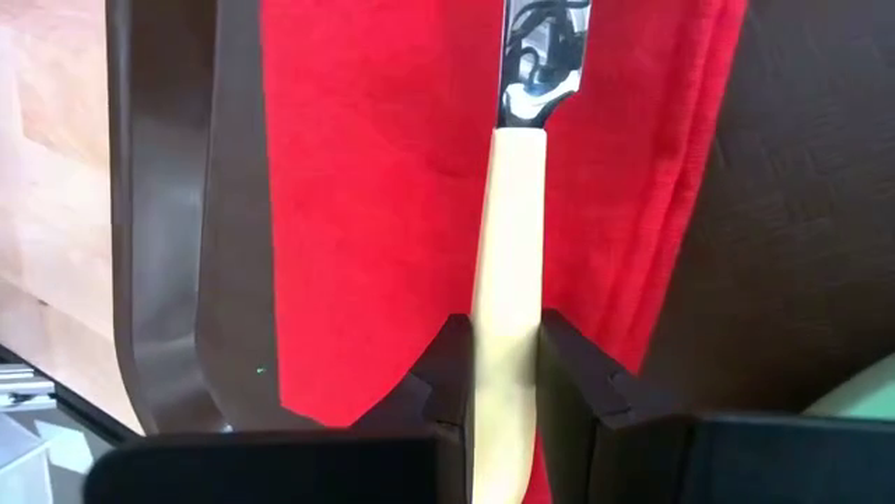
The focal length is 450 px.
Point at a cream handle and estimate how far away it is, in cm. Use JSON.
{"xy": [511, 238], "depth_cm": 9.6}
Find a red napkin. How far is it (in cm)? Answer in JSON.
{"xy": [381, 67], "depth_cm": 11.6}
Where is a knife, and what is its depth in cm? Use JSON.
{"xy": [546, 23], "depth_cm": 9.0}
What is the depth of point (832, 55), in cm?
8.7
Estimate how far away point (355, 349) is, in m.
0.15
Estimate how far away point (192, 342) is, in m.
0.19
